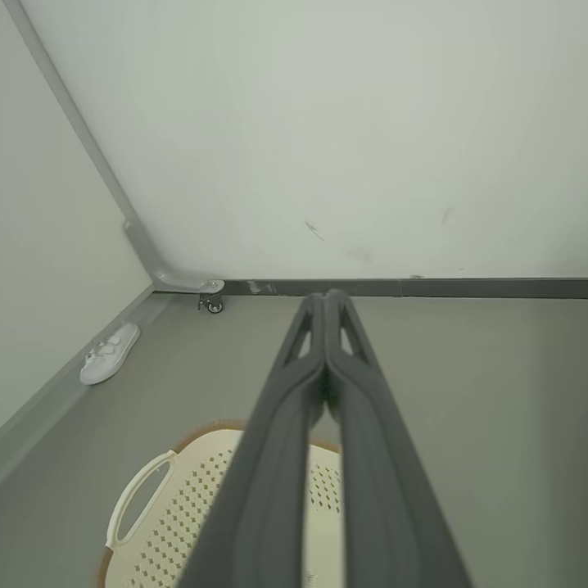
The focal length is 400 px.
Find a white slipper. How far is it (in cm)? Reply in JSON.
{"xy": [106, 357], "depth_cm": 87.2}
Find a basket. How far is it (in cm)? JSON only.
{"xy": [146, 558], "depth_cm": 44.2}
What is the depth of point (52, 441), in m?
0.76
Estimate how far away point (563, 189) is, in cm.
58.5
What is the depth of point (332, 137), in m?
0.65
